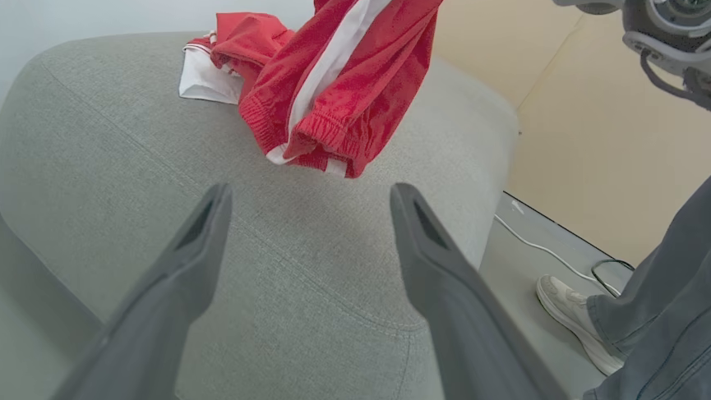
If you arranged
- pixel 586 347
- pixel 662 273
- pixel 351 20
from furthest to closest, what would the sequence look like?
pixel 586 347
pixel 662 273
pixel 351 20

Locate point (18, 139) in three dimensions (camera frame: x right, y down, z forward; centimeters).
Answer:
(-36.1, -6.5, 37.8)

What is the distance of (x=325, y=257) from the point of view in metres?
0.340

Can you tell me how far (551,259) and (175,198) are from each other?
1.279m

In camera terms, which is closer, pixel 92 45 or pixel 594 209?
pixel 92 45

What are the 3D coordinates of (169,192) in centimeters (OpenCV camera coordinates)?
(-16.7, -0.6, 34.3)

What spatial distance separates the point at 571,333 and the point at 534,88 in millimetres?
783

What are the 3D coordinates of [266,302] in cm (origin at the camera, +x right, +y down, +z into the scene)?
(-7.3, 8.6, 32.7)

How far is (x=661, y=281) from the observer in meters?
0.764

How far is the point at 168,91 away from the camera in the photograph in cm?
39.8

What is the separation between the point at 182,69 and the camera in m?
0.434

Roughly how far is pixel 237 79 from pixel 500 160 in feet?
1.670

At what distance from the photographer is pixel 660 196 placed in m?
1.388

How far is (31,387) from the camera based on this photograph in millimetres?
421

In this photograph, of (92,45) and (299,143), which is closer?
(299,143)

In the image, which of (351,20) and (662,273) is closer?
(351,20)

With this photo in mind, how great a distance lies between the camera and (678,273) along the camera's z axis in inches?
28.69

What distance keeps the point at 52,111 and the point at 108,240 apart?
0.147 meters

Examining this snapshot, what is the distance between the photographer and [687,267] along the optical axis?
2.331 feet

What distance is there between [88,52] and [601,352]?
115.5 centimetres

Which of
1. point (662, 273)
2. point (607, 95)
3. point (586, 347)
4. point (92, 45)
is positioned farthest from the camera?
point (607, 95)

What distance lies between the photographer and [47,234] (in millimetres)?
399

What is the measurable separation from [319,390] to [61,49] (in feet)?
1.469
